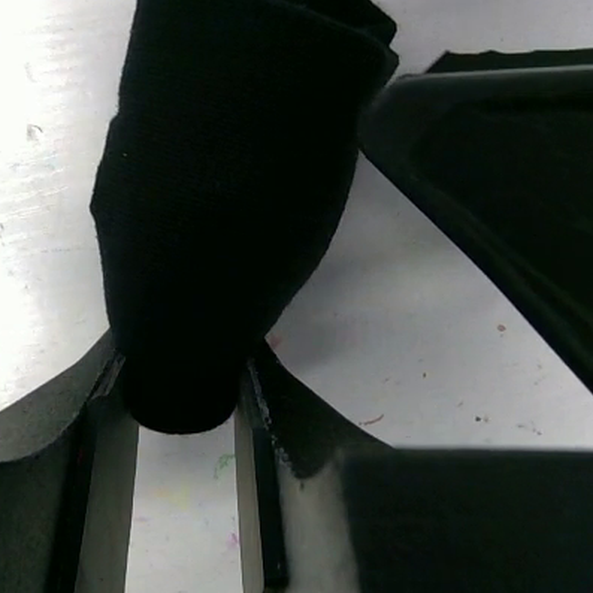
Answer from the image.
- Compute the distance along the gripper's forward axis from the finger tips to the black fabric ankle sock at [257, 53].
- 0.007 m
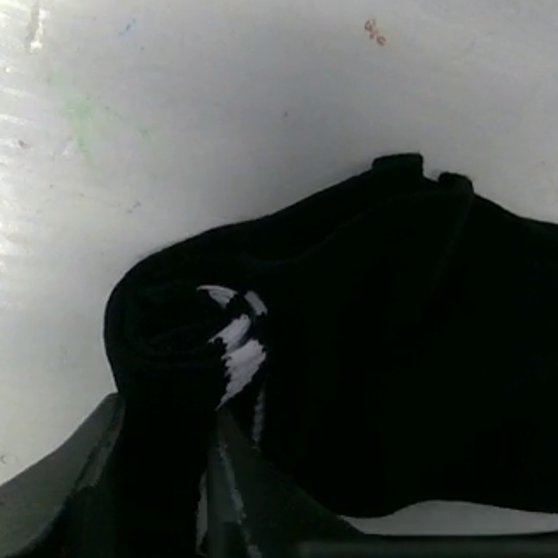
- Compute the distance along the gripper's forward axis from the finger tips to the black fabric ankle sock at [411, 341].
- 0.022 m
